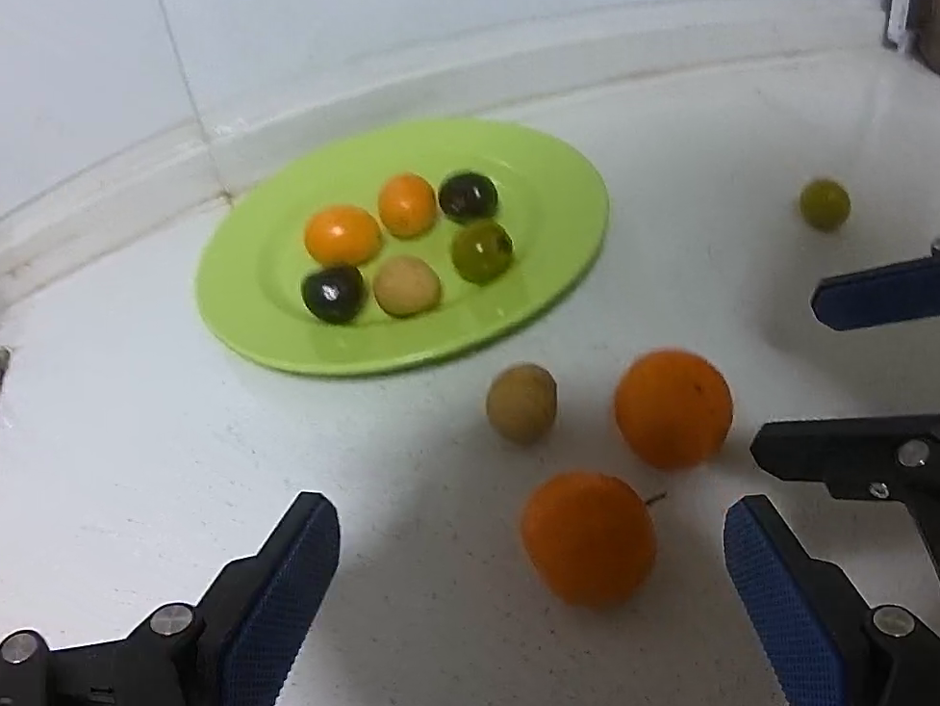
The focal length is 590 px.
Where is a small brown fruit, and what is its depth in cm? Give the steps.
Location: (521, 403)
Edge pixels: (521, 363), (521, 446)
Size in the image = 446 − 363 = 83 px
Real size ≈ 2.9 cm
Depth = focal length × real size / size in the image = 590 × 2.9 / 83 = 20.6 cm
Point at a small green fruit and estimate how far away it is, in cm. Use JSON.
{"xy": [825, 205], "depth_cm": 28.2}
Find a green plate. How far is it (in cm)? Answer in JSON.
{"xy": [557, 269], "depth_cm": 25.7}
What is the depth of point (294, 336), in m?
0.242
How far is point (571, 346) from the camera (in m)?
0.246
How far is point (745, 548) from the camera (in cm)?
10.3
